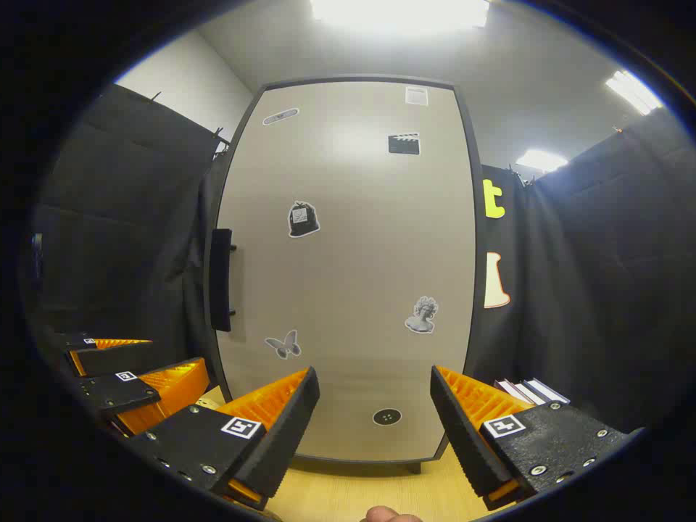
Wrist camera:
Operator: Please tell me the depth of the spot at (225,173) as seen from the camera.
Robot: 317 mm.
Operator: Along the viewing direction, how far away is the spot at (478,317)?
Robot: 254 mm.
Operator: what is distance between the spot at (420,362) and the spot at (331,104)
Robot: 466 mm.
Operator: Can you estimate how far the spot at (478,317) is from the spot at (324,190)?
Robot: 276 mm.
